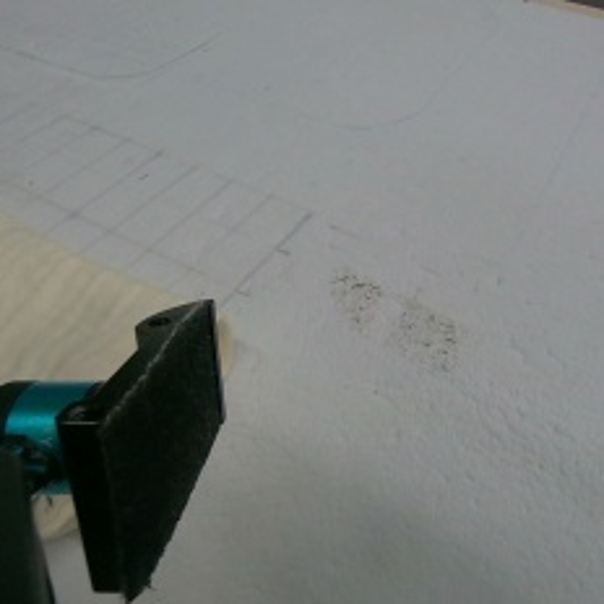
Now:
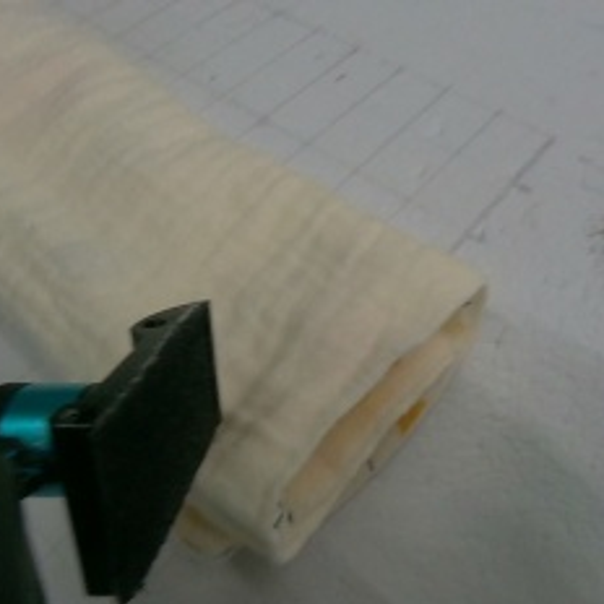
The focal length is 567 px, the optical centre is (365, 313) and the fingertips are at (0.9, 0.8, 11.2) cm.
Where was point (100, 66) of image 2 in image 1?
out of view
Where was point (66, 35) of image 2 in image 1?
out of view
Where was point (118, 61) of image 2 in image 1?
out of view
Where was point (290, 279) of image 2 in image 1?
[64, 334]
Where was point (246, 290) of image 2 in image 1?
[28, 346]
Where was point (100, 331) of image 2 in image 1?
out of view
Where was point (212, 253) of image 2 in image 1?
[4, 324]
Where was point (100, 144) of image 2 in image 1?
out of view
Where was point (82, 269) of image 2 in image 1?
out of view
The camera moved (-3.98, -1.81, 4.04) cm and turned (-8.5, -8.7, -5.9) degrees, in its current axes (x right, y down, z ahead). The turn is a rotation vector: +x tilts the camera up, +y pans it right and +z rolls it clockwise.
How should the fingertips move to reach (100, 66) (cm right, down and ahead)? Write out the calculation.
Same point in image 1: out of view, so can't triangulate
Estimated depth ≈ 15.8 cm
Right of the camera ≈ -7.5 cm
Down from the camera ≈ -7.0 cm
From the fingertips = (right, down, depth) − fingertips = (-7.5, -7.0, 15.8) − (0.9, 0.8, 11.2) = (-8.4, -7.8, 4.6) cm
Would closing now pinch that exact spot? no
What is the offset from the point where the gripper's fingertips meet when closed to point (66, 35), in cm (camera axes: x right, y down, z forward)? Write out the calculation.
Same point in image 1: out of view, so can't triangulate
Estimated depth ≈ 16.8 cm
Right of the camera ≈ -9.0 cm
Down from the camera ≈ -8.4 cm
From the fingertips = (right, down, depth) − fingertips = (-9.0, -8.4, 16.8) − (0.9, 0.8, 11.2) = (-9.9, -9.2, 5.6) cm
Would closing now pinch that exact spot? no
